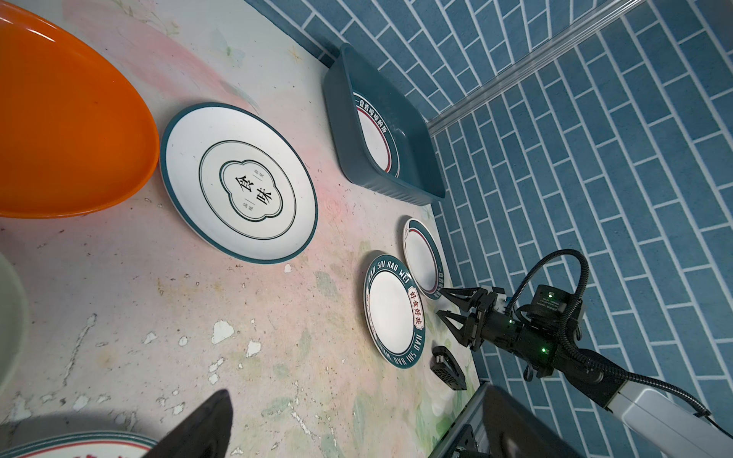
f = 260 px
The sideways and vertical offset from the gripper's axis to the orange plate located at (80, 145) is 211 millimeters to the left and 67 millimeters up.
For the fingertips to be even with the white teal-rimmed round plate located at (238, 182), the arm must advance 235 millimeters.
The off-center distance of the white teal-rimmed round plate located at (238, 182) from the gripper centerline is 132 millimeters to the left.
